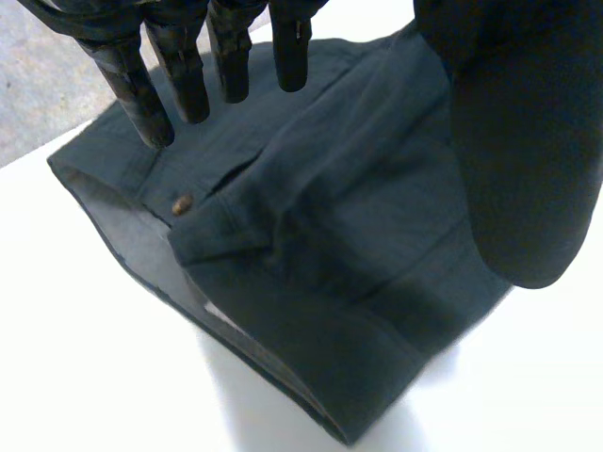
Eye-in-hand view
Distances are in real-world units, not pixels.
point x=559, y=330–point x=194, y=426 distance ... 31.3 cm
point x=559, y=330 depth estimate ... 30.4 cm
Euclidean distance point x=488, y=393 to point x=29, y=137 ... 75.4 cm
